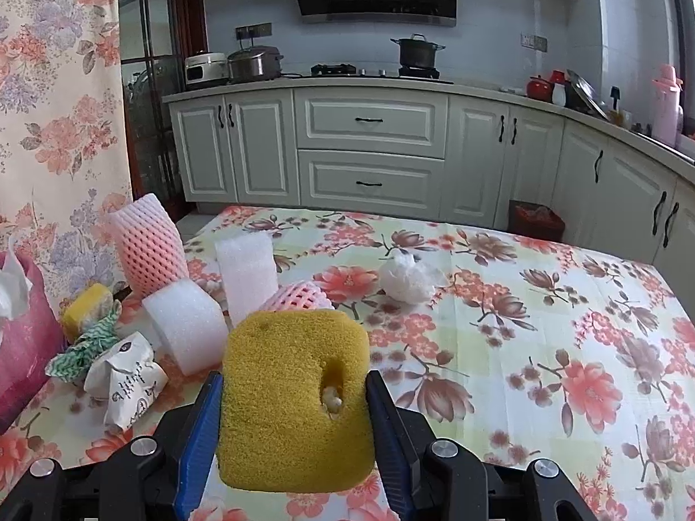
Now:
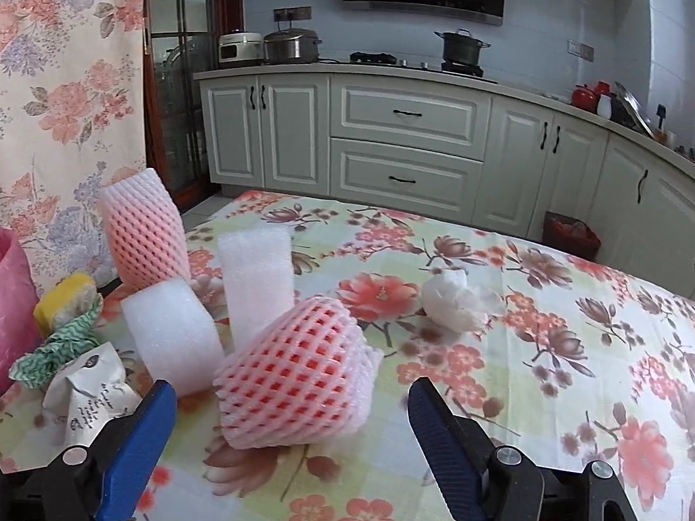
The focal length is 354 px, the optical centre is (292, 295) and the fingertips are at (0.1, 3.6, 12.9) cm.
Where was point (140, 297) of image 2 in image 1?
[157, 296]
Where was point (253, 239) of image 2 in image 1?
[243, 244]
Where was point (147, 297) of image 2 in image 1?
[163, 295]
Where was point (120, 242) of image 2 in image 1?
[131, 256]
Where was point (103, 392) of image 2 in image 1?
[138, 369]
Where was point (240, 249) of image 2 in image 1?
[234, 253]
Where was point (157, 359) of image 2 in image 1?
[180, 339]
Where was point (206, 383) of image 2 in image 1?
[218, 356]
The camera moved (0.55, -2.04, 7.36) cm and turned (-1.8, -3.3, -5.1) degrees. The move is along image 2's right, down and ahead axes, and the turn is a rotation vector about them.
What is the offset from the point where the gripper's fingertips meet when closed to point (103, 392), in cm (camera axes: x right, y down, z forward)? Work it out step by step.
Same point in image 1: (138, 369)
Lens distortion: too large to triangulate
Depth ≈ 18.8 cm
Right of the camera ≈ -11.6 cm
Down from the camera ≈ 6.0 cm
From the fingertips = (right, down, depth) − fingertips = (-11.6, 6.0, 18.8) − (0.1, 3.6, 12.9) = (-11.7, 2.4, 5.9) cm
Is that point where the fingertips would close? no
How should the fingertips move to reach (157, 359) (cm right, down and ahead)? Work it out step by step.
Same point in image 1: (180, 339)
Lens distortion: small
Without the rotation = (180, 339) rotated by (1.8, 3.3, 5.1) degrees = (199, 318)
Parallax in x = 199 − 157 = 42 px
Pixels from centre = 199 − 292 = -93 px
Depth = (focal length × move right − pixels from centre × move ahead) / parallax = (354 × 0.55 − (-93) × 7.36) / 42 = (194.7 − (-684.48)) / 42 = 879.18 / 42 = 20.9 cm
Right of the camera ≈ -8.5 cm
Down from the camera ≈ 4.1 cm
From the fingertips = (right, down, depth) − fingertips = (-8.5, 4.1, 20.9) − (0.1, 3.6, 12.9) = (-8.6, 0.5, 8.0) cm
Is that point where the fingertips would close? no
